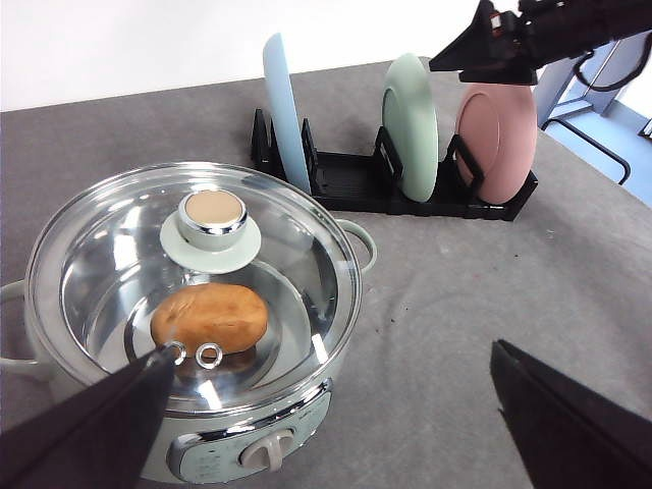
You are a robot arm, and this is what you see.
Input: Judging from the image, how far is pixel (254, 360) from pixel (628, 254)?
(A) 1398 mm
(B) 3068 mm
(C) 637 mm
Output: (C)
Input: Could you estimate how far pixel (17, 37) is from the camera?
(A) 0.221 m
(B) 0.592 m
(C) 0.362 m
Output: (B)
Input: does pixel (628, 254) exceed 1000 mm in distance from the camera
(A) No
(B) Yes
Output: (A)
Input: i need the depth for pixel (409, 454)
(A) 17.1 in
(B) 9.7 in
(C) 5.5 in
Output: (A)
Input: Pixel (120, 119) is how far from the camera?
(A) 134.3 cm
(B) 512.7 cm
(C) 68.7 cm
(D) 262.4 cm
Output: (C)
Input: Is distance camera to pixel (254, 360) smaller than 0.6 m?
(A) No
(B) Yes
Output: (B)
